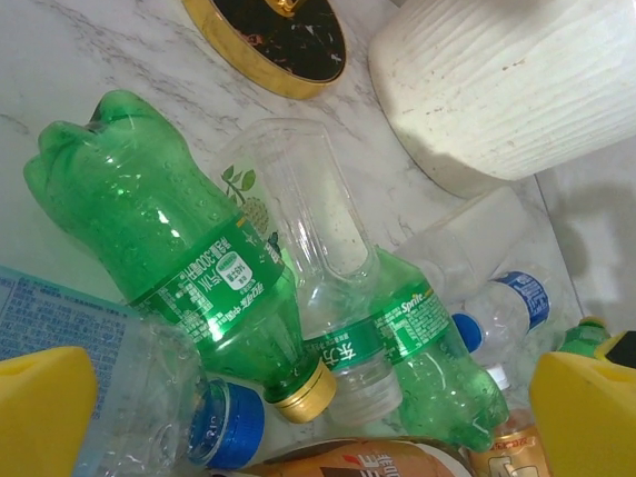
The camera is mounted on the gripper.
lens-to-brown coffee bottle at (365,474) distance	18.5 cm
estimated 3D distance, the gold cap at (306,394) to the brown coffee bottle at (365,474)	4.1 cm
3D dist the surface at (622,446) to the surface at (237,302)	12.6 cm
